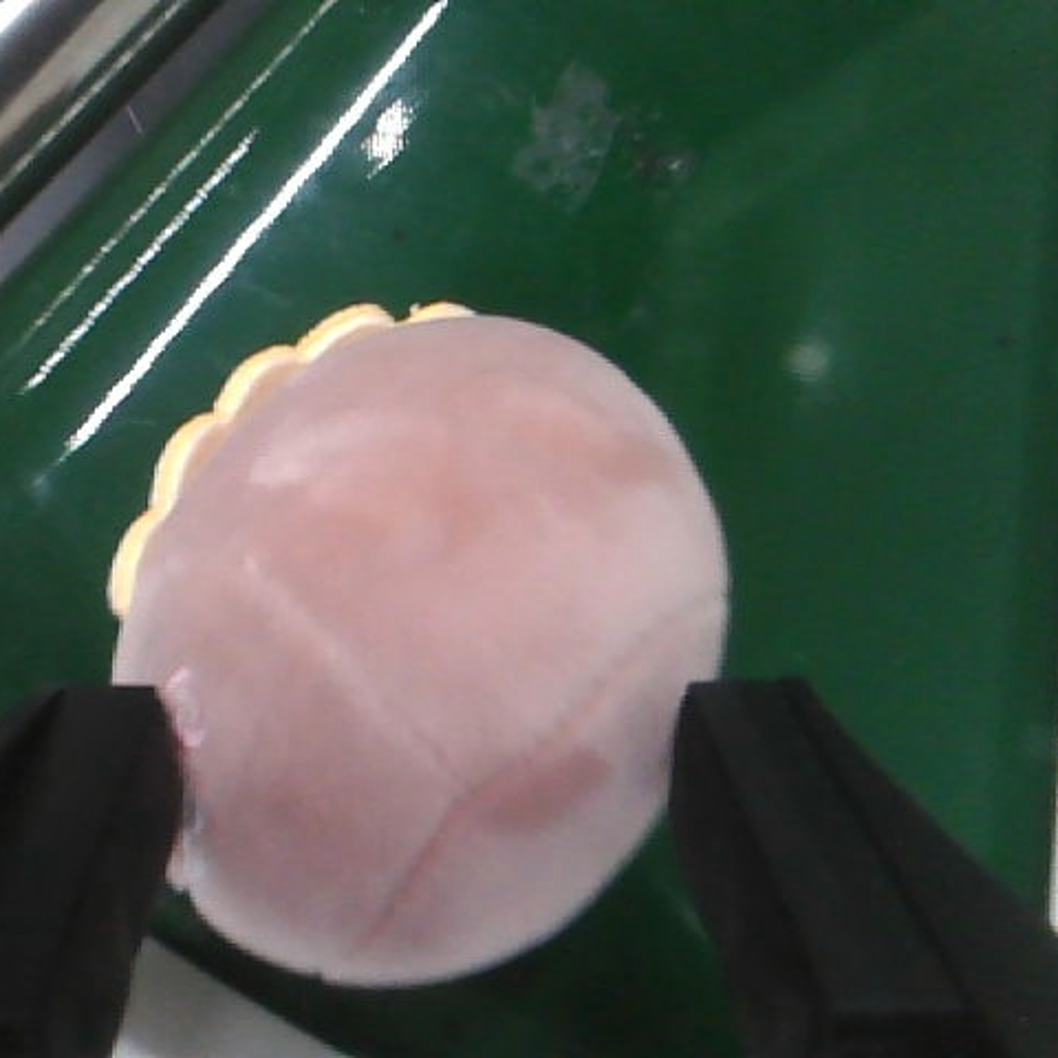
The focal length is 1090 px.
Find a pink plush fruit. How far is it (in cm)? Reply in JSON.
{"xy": [428, 664], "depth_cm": 10.9}
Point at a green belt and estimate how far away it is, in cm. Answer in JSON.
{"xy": [845, 331], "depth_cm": 25.3}
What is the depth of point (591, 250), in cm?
24.9
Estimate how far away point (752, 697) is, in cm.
10.4
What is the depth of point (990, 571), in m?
0.242
